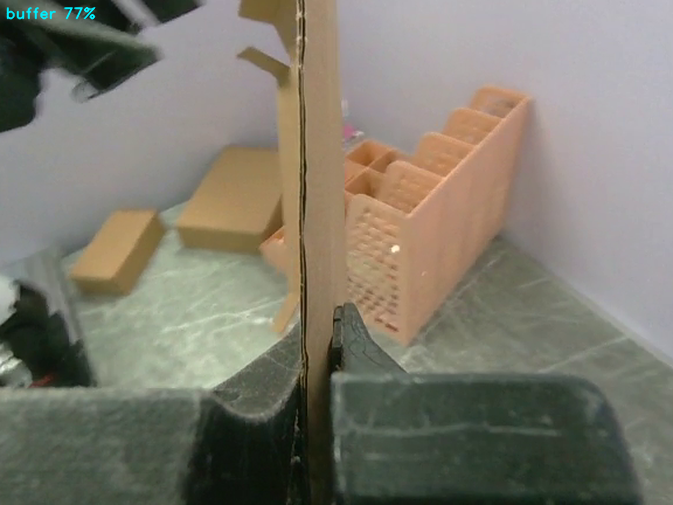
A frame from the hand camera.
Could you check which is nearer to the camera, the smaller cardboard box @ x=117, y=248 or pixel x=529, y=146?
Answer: It looks like pixel x=529, y=146 is nearer.
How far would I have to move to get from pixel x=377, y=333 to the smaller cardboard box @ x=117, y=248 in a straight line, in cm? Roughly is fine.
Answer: That's roughly 51 cm.
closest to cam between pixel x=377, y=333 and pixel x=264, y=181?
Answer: Pixel x=377, y=333 is closest.
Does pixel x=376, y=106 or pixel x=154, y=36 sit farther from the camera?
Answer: It would be pixel x=376, y=106.
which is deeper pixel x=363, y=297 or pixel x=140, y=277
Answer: Pixel x=140, y=277 is deeper.
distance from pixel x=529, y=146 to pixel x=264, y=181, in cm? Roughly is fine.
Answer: Looks like 51 cm.
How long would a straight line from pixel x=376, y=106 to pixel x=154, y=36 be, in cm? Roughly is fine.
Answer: It's about 47 cm.
